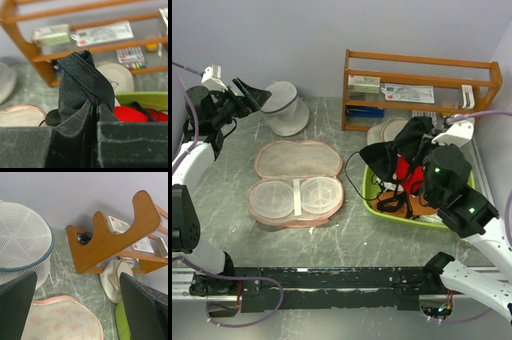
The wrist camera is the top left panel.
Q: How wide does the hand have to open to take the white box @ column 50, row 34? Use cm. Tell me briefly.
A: 6.3 centimeters or so.
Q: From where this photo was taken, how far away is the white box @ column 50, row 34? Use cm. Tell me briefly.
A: About 46.8 centimeters.
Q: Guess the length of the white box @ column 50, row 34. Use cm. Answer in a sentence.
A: I'd say 12.0 centimeters.
